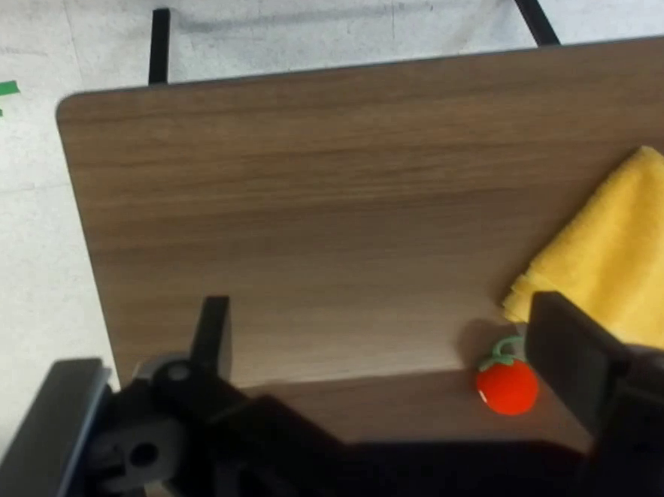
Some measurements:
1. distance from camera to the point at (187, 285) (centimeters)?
~47.2cm
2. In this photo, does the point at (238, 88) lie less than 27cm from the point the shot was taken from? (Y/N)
N
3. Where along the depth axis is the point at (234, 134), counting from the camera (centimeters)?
~43.0cm
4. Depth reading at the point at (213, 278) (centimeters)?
~47.4cm
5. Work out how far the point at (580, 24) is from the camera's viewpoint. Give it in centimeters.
~112.7cm
